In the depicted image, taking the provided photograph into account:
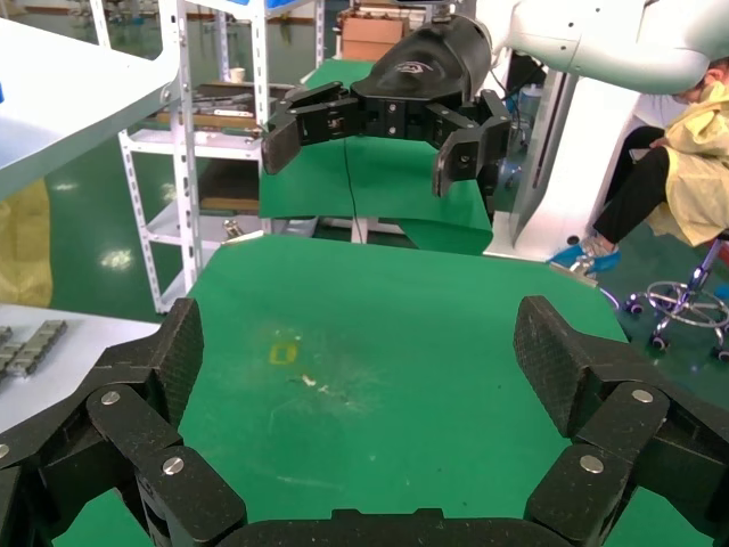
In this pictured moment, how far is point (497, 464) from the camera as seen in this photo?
464mm

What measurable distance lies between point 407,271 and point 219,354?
1.004ft

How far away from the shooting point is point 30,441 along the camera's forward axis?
0.293 ft

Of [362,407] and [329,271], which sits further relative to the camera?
[329,271]

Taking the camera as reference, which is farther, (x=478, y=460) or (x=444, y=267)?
(x=444, y=267)

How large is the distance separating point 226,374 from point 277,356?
61 millimetres

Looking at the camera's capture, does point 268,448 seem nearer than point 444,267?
Yes

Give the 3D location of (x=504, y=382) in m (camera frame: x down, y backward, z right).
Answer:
(0.119, -0.555, 0.151)

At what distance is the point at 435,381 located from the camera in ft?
1.788

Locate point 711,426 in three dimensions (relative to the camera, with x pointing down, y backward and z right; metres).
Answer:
(0.030, -0.103, 0.068)

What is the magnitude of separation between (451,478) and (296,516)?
142mm

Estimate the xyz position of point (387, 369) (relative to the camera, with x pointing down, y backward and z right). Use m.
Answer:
(0.107, -0.552, 0.024)

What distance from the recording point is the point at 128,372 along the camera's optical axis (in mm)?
113

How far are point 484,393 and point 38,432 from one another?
0.495 metres

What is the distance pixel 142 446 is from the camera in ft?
0.293

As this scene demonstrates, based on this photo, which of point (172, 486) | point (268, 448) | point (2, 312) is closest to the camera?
point (172, 486)

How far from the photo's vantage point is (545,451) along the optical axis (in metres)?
0.482

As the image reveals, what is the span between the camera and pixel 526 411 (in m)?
0.522

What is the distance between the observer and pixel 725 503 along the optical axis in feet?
0.334

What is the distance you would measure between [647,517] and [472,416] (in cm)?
16.3

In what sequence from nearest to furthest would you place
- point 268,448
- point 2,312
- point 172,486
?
point 172,486 < point 268,448 < point 2,312

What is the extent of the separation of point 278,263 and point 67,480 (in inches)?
24.39

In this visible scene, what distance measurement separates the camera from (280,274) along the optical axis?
26.96 inches
